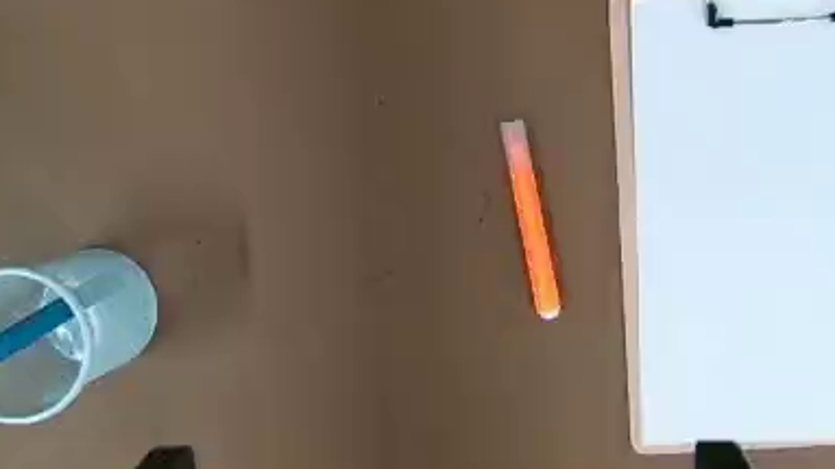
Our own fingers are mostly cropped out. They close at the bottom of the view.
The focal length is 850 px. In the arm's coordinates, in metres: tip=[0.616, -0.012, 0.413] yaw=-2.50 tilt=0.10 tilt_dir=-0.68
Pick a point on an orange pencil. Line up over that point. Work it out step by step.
Orange pencil: at (530, 247)
Where the gripper would land: (506, 224)
Error right in the picture ≈ 0.017 m
Error up in the picture ≈ -0.014 m
Picture right, in the arm's axes = (cos(yaw), sin(yaw)) = (cos(-2.50), sin(-2.50)) = (-0.801, -0.598)
Picture up, in the arm's axes = (-sin(yaw), cos(yaw)) = (0.598, -0.801)
Move = error right × picture right + error up × picture up = 0.017 × (-0.801, -0.598) + (-0.014) × (0.598, -0.801) = (-0.022, 0.001) m
Goal = tip + move = (0.616, -0.012) + (-0.022, 0.001) = (0.594, -0.011) m
Distance to move = √((-0.022)² + 0.001²) = 0.022 m
Lined up already (within 0.02 m)? 0.022 ≥ 0.02, so no
